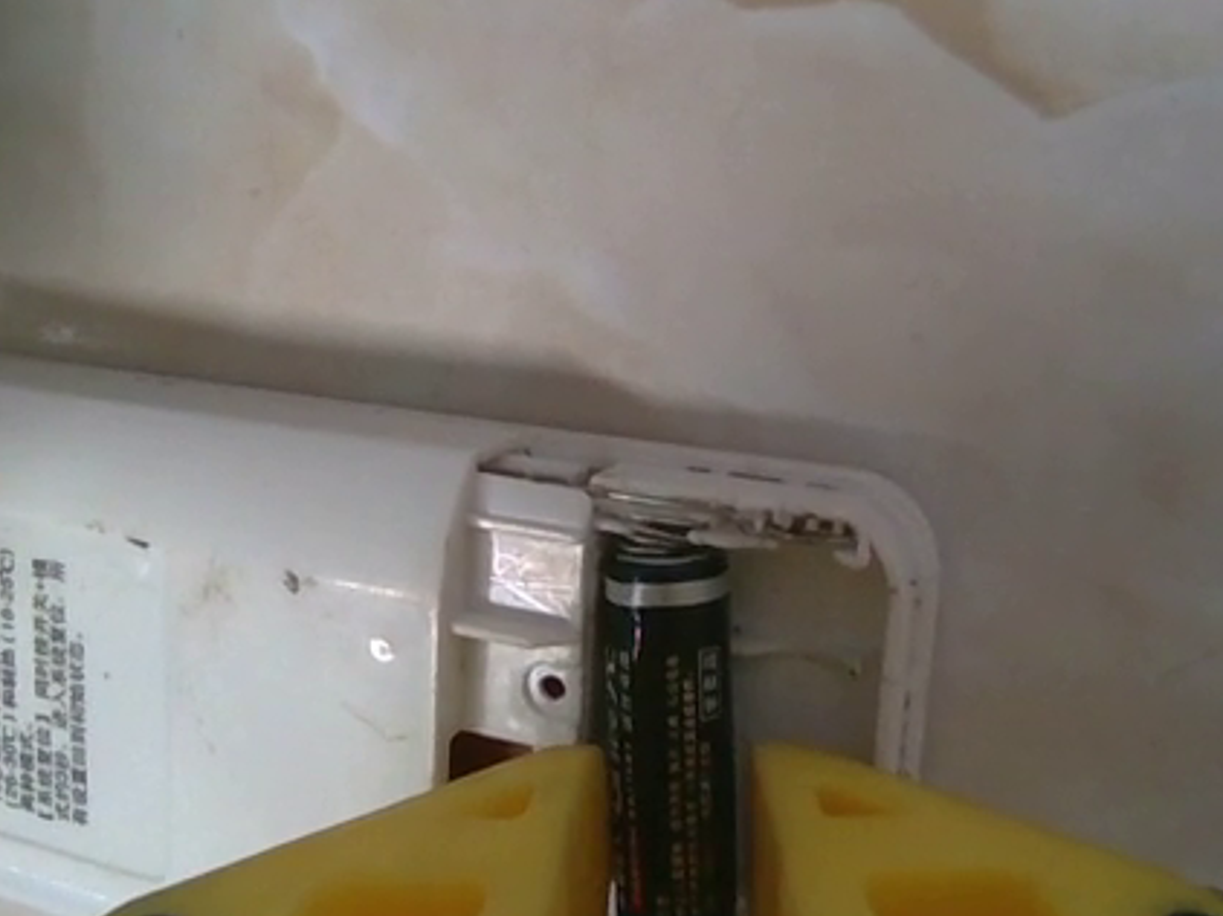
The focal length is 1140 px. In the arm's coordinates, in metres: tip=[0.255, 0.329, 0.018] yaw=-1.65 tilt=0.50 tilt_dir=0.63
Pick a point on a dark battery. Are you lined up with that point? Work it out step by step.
Dark battery: pixel (665, 618)
Going straight down, the gripper lands at: (683, 799)
Gap right in the picture: about 0.000 m
Gap up in the picture: about 0.017 m
Picture right, in the arm's axes = (cos(yaw), sin(yaw)) = (cos(-1.65), sin(-1.65)) = (-0.079, -0.997)
Picture up, in the arm's axes = (-sin(yaw), cos(yaw)) = (0.997, -0.079)
Move = gap right * picture right + gap up * picture up = 0.000 * (-0.079, -0.997) + 0.017 * (0.997, -0.079) = (0.017, -0.001) m
New position = tip + move = (0.255, 0.329) + (0.017, -0.001) = (0.272, 0.328) m
Distance to move = sqrt(0.017^2 + (-0.001)^2) = 0.017 m
Lined up (within 0.02 m)? 0.017 < 0.02, so yes
